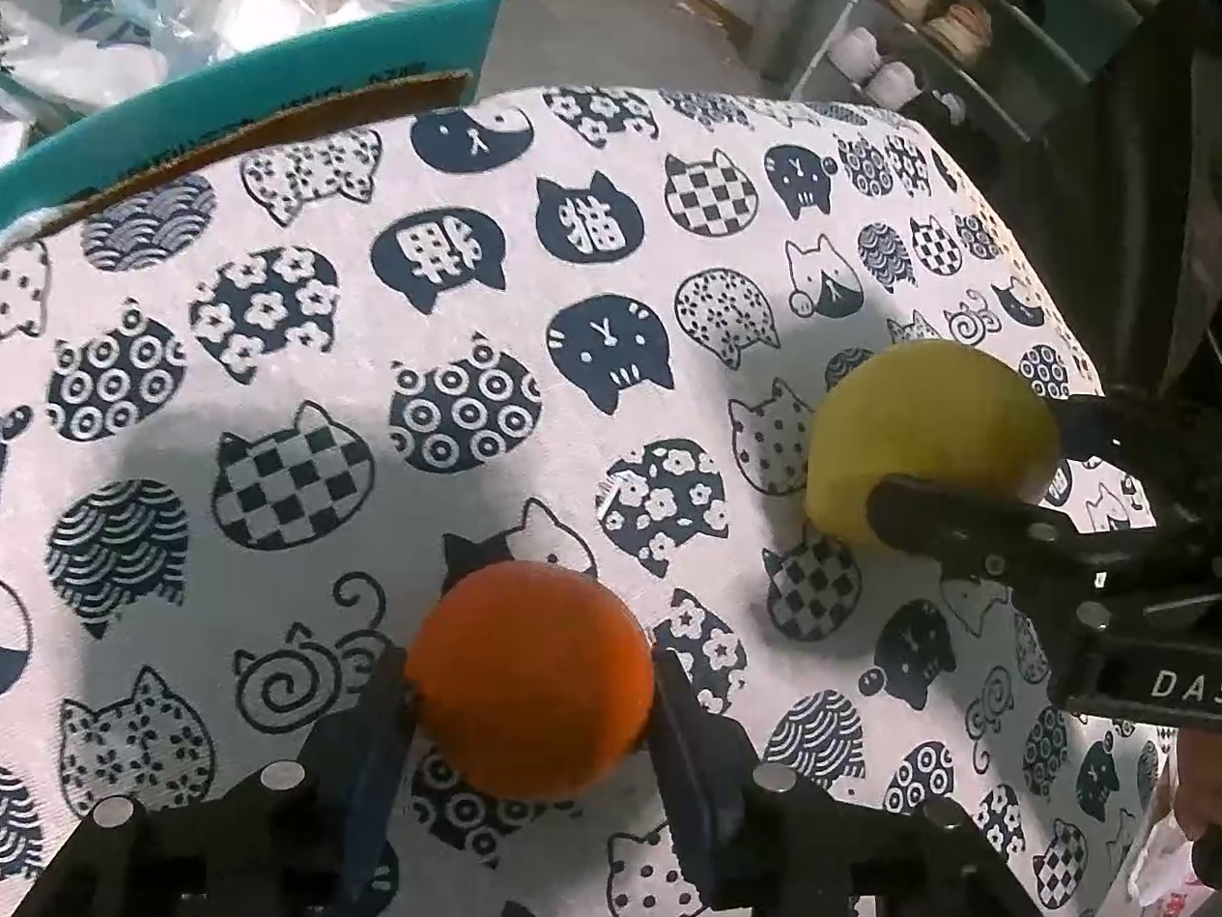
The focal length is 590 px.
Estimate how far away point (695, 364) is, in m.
0.17
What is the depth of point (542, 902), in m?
0.12
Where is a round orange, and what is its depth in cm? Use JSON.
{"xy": [530, 667], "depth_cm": 9.2}
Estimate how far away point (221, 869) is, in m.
0.06
